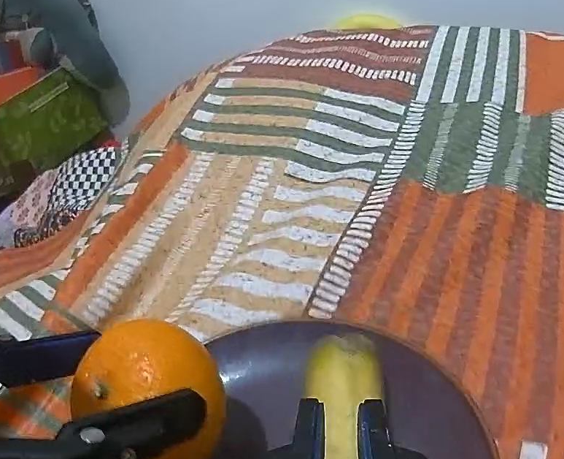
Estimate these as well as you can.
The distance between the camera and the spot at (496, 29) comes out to 18.0 in.
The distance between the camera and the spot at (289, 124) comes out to 15.6 in.
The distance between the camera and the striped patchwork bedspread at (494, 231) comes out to 10.6 in.
